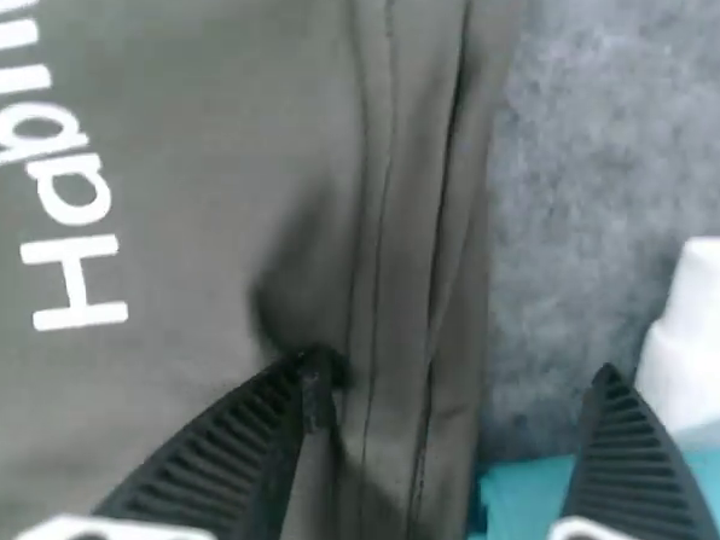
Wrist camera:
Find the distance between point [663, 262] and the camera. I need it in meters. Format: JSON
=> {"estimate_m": 0.12}
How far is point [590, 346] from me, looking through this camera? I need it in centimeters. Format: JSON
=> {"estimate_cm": 12}
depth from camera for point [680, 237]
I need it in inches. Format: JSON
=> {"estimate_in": 5}
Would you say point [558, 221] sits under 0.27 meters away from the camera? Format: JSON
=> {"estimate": true}
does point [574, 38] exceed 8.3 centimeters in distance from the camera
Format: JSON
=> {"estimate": true}
